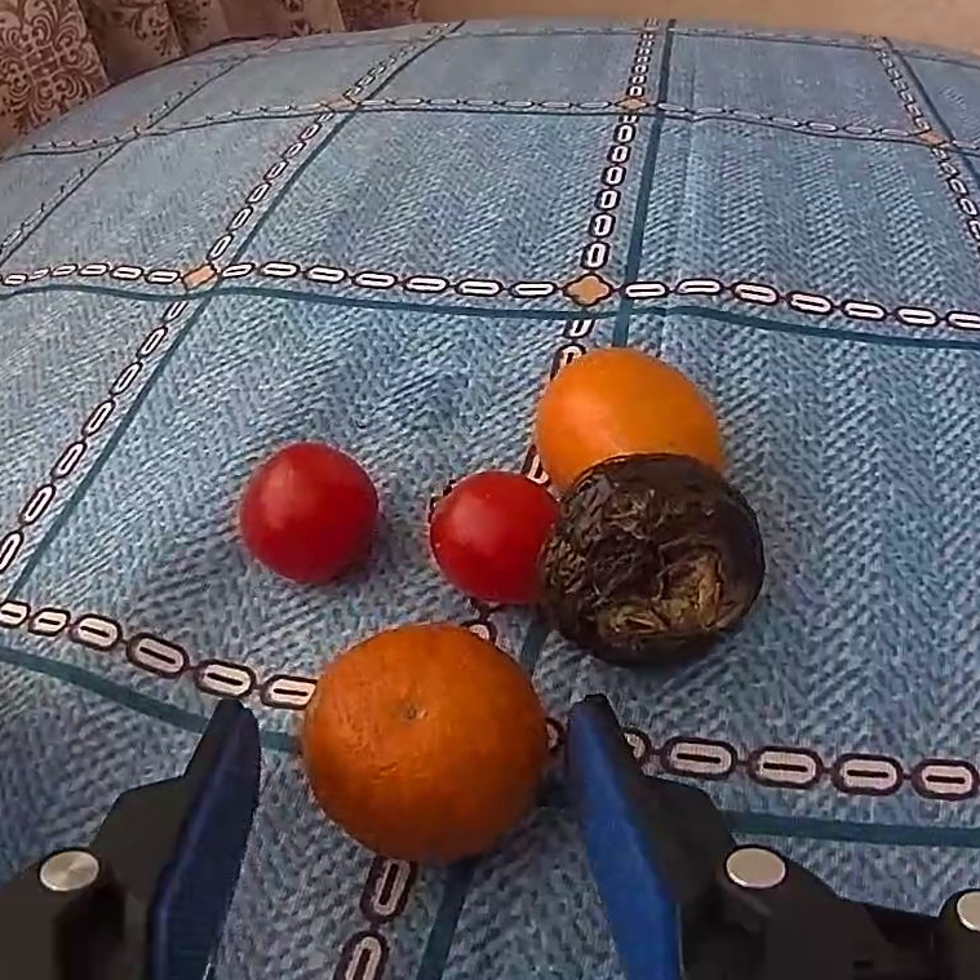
Q: Teleop here, how wide is the orange at (422, 724) so I can set the jaws?
A: Roughly 38 mm
Q: How far into the scene is the orange at (422, 724), counting from the camera?
A: Roughly 114 mm
Q: distance from camera to the dark wrinkled fruit?
A: Roughly 123 mm
